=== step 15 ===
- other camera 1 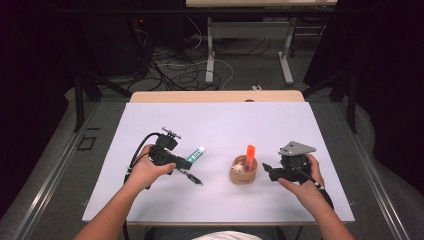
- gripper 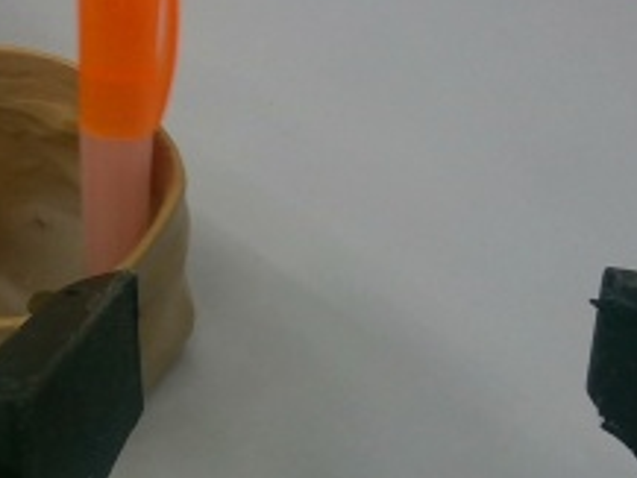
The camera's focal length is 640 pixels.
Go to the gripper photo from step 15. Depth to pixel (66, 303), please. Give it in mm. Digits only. 83
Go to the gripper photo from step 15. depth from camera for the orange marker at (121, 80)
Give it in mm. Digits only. 112
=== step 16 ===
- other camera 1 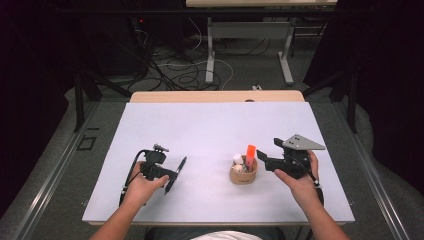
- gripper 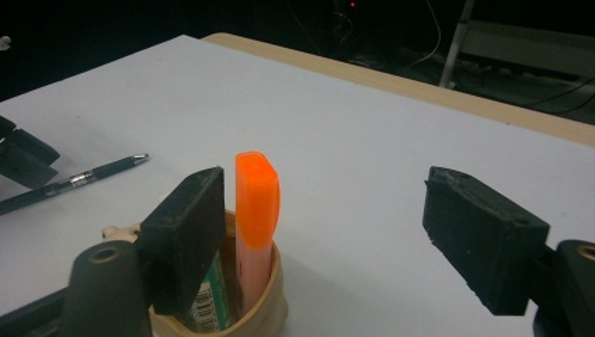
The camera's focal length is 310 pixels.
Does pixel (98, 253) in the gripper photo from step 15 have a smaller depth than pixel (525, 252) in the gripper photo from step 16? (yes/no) No.
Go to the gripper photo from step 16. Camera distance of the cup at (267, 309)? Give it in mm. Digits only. 148
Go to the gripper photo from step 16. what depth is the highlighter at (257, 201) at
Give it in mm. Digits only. 129
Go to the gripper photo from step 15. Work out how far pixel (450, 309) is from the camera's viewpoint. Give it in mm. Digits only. 215
